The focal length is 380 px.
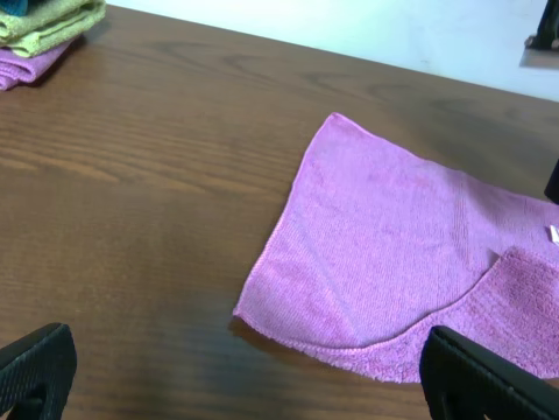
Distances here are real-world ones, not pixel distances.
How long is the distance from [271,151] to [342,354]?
20.7 cm

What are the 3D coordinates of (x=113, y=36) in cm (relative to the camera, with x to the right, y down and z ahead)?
(-20.9, -21.8, 45.6)

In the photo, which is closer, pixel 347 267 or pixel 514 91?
pixel 347 267

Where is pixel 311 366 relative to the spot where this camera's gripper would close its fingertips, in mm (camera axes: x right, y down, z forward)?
(29, 65, 145)

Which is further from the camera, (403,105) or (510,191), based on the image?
(403,105)

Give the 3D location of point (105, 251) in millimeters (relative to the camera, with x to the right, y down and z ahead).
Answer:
(-121, 29, 251)

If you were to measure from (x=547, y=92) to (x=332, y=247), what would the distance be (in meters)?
0.639

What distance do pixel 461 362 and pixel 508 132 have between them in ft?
1.909

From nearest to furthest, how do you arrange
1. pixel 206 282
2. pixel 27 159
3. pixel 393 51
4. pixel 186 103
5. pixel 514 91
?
1. pixel 206 282
2. pixel 27 159
3. pixel 186 103
4. pixel 393 51
5. pixel 514 91

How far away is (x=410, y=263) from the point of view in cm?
32.9

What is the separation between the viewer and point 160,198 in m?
0.298

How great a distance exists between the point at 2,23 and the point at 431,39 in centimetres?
58.8

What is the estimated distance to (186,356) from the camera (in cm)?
22.0

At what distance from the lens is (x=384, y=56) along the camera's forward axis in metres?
0.637

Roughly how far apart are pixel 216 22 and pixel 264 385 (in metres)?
0.522

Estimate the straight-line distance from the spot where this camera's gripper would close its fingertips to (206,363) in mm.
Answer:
143

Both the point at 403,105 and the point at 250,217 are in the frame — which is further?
the point at 403,105

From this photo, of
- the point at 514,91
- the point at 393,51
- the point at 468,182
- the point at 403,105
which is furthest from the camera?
the point at 514,91

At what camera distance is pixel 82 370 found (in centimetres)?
19.8

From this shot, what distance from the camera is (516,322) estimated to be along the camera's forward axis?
0.315 meters

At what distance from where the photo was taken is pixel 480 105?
0.610m

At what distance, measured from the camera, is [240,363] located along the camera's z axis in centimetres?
22.7

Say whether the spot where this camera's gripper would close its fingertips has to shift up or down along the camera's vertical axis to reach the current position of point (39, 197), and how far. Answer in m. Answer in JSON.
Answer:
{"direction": "up", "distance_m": 0.043}

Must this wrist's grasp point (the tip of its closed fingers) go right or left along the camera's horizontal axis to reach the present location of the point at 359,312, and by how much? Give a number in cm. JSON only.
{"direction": "right", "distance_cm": 6.6}

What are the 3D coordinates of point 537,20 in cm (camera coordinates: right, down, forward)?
(39.8, -29.4, 62.1)

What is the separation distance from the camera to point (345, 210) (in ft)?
1.152

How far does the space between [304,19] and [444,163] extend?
0.308 m
